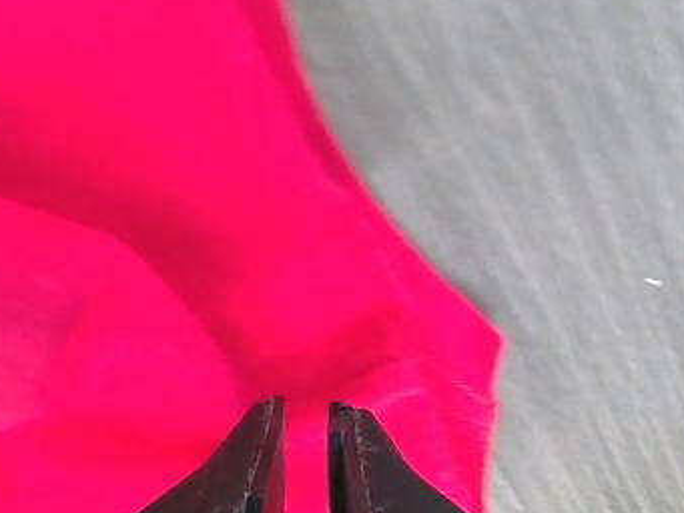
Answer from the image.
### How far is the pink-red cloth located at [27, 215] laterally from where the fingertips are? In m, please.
0.063m left

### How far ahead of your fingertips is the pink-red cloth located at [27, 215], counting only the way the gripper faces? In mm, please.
46mm

